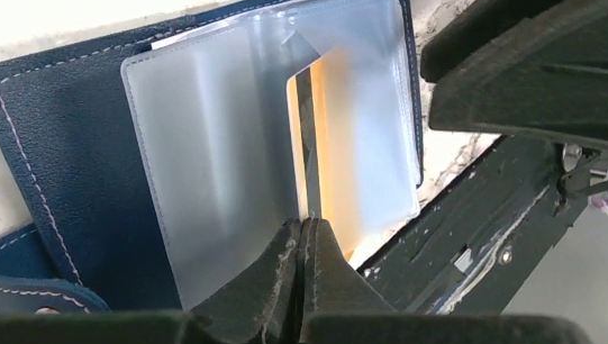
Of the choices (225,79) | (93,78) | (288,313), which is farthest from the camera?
(225,79)

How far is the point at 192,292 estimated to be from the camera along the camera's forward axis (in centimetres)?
16.1

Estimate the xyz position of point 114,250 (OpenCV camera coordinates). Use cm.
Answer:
(-5.4, 2.2, 14.3)

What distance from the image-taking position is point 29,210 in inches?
5.04

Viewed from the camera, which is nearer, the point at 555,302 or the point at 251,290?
the point at 251,290

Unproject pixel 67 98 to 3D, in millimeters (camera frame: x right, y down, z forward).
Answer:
(-60, -19, 127)

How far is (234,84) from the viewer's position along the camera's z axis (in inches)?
6.04

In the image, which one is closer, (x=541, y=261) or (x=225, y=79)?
(x=225, y=79)

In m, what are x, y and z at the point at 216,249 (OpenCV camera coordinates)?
(-0.028, 0.025, 0.161)

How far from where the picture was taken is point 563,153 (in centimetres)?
33.9

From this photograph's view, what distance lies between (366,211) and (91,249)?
105 mm

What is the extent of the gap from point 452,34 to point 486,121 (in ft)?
0.12

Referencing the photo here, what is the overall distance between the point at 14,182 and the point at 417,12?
0.557 feet

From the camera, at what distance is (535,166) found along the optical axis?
32.7 centimetres

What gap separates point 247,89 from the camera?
0.16 m

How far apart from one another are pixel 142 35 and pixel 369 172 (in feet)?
0.32

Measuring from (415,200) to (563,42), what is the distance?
10.8cm

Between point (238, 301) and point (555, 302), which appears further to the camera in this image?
point (555, 302)

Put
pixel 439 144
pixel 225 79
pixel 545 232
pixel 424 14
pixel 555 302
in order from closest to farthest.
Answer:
pixel 225 79, pixel 424 14, pixel 439 144, pixel 545 232, pixel 555 302

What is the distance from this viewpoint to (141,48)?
0.449ft

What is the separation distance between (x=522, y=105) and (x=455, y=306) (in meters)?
0.18

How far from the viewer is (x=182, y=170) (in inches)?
5.86

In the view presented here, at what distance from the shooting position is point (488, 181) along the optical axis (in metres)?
0.29
